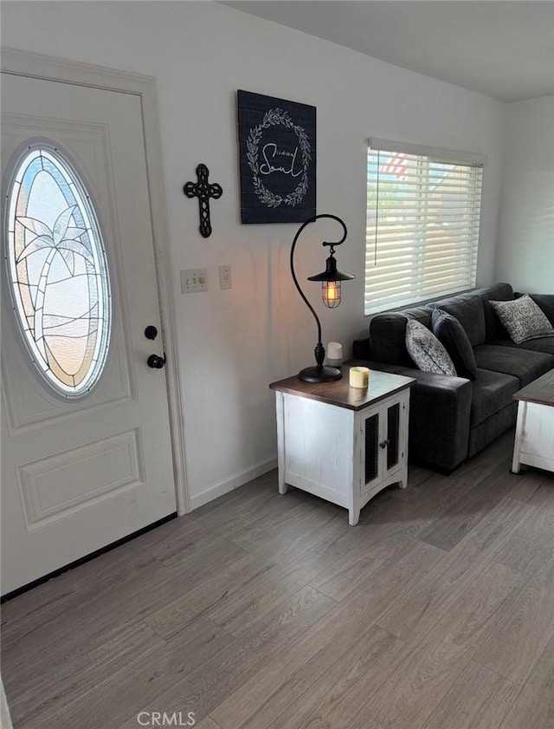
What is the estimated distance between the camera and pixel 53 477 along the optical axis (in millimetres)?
2127

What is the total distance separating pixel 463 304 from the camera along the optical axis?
401cm

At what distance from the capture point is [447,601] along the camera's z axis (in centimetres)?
200

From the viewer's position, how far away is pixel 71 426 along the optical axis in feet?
7.02

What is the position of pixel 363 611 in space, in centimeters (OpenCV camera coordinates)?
(34, 96, 197)

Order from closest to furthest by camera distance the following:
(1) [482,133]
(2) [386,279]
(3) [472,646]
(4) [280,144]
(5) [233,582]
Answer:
(3) [472,646], (5) [233,582], (4) [280,144], (2) [386,279], (1) [482,133]

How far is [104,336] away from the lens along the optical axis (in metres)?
2.18

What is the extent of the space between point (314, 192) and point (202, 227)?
0.86 m

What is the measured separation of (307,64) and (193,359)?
5.78ft

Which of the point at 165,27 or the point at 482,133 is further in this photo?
the point at 482,133

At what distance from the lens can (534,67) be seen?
11.5 ft

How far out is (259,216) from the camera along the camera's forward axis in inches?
106

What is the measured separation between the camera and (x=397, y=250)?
12.5 feet

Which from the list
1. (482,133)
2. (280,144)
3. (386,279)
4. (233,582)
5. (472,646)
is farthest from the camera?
(482,133)

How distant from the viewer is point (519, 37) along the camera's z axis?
115 inches

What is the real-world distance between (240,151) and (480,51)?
1.81 meters

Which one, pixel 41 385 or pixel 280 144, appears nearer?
pixel 41 385

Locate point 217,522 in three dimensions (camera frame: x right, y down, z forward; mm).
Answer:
(-304, 807, 2584)

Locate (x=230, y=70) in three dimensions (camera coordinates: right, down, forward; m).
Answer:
(-0.22, -1.43, 2.45)

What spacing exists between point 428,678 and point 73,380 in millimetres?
1730

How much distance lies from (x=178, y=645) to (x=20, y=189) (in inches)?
70.0

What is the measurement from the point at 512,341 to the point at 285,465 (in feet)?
8.44

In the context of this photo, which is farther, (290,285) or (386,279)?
(386,279)
